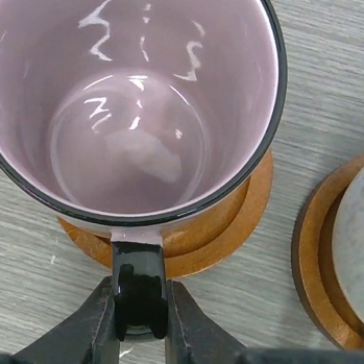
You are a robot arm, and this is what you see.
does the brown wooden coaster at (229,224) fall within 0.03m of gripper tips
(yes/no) no
